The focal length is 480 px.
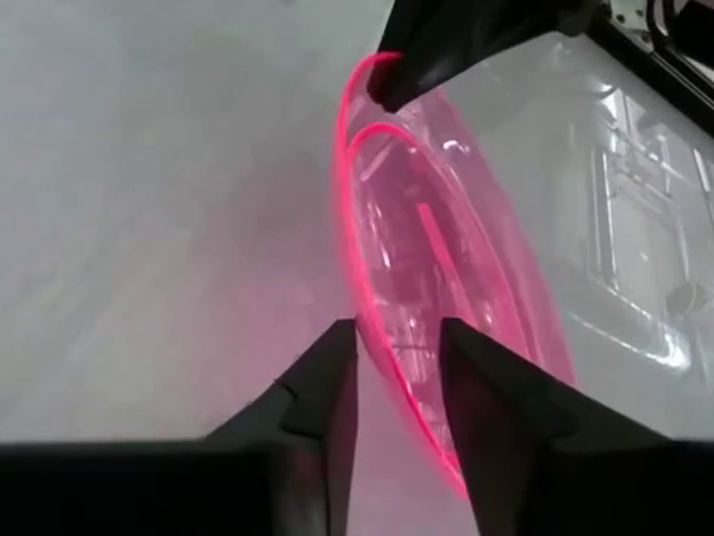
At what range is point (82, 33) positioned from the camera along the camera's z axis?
17.8cm

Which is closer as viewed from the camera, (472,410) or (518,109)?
(472,410)

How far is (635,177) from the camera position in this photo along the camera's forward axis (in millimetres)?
357

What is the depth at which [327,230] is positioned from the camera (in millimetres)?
191

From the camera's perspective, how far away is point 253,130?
0.644 feet

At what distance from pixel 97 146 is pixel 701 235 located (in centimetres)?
40.1

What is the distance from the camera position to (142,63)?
0.18 metres

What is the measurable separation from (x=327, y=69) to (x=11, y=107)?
0.14m

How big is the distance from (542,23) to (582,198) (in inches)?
6.60

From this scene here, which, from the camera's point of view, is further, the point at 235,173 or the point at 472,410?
the point at 235,173

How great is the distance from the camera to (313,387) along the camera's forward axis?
7.1 centimetres

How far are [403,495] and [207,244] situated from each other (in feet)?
0.34

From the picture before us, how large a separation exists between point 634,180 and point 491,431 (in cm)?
34.2

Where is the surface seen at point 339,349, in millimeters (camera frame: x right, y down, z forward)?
(-3, 15, 87)

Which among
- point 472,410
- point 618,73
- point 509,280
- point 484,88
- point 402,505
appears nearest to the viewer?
point 472,410

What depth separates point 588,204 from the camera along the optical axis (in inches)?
11.94

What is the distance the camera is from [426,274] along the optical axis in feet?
0.67

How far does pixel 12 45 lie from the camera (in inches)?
6.34

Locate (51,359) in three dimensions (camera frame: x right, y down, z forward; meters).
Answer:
(-0.080, 0.024, 0.124)

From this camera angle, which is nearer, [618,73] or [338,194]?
[338,194]

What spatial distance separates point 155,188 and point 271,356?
2.72 inches

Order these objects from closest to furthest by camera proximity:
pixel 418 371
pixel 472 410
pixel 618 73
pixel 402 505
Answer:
pixel 472 410, pixel 402 505, pixel 418 371, pixel 618 73

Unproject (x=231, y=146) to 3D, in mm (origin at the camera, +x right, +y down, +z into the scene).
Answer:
(-49, -47, 187)
